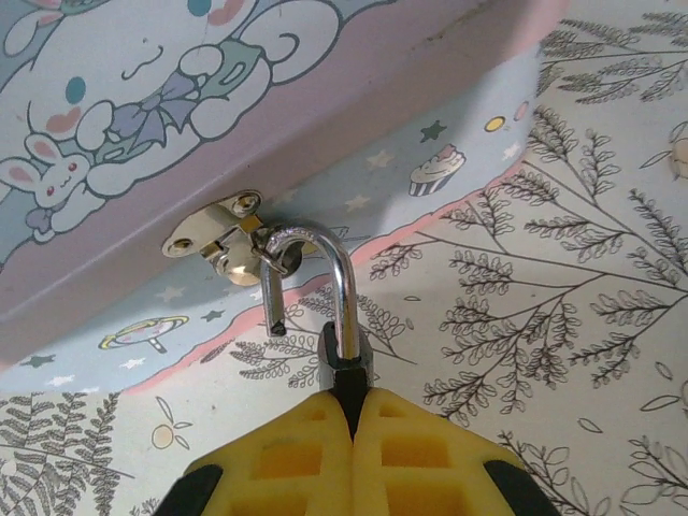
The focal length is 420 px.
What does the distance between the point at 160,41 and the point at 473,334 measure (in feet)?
0.362

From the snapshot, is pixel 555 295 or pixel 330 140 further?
pixel 555 295

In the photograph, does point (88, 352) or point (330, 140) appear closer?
point (330, 140)

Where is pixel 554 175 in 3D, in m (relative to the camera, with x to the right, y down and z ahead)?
(0.066, -0.026, 0.132)

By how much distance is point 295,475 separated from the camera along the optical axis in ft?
0.244

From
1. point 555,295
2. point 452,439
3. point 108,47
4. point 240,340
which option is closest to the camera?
point 452,439

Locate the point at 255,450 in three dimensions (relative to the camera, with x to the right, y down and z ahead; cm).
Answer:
(-1.5, 3.2, 6.9)

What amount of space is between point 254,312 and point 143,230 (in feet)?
0.204

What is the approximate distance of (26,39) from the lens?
106 millimetres

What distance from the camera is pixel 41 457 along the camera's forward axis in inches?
6.07

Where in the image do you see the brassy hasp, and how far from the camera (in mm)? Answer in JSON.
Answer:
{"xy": [212, 231], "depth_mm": 85}

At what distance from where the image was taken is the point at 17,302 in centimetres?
8.0

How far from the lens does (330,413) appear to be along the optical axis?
81 millimetres

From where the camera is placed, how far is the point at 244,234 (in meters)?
0.091

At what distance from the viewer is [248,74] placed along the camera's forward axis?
79mm

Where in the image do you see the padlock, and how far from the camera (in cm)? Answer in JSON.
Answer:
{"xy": [344, 321], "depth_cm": 9.3}

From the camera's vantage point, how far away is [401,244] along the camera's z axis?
0.140 metres

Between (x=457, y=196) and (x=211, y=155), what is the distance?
3.13 inches

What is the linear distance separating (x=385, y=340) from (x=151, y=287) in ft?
0.228

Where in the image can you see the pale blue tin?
[430,65]
